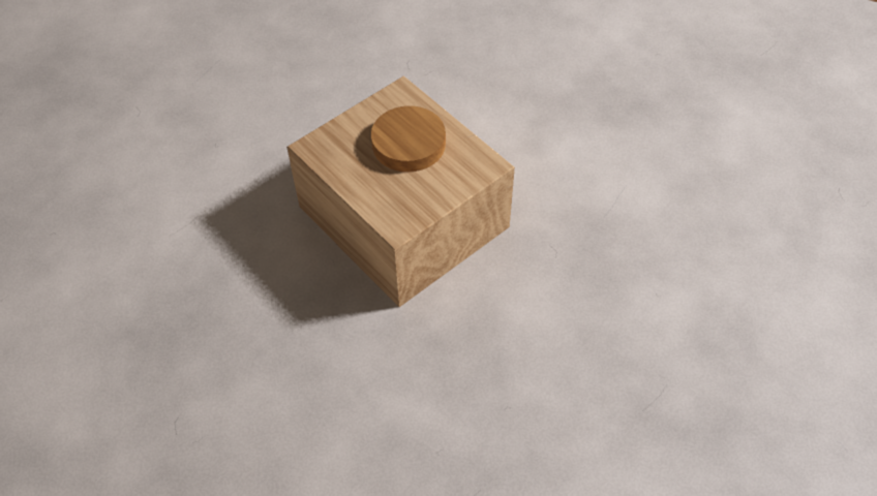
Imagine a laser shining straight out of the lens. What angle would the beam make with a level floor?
54°.
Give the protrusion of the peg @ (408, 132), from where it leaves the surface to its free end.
7 millimeters.
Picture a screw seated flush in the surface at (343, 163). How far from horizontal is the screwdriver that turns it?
90°.
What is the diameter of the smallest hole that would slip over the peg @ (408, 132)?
32 millimeters.
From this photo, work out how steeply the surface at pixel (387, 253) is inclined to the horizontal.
90°.
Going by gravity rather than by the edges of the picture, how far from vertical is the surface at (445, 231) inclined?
0°.
